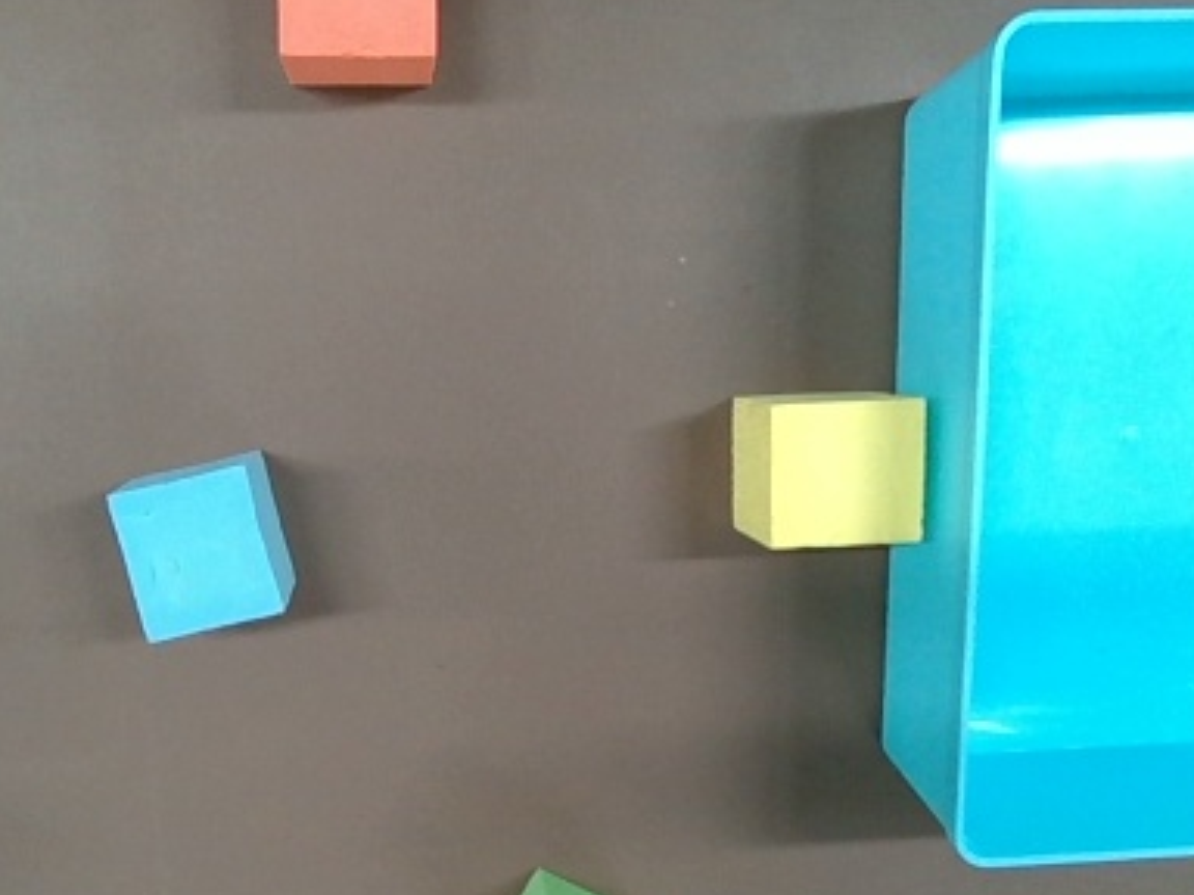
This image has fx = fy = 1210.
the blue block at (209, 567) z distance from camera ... 484 millimetres.
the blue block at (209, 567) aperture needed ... 62 millimetres.
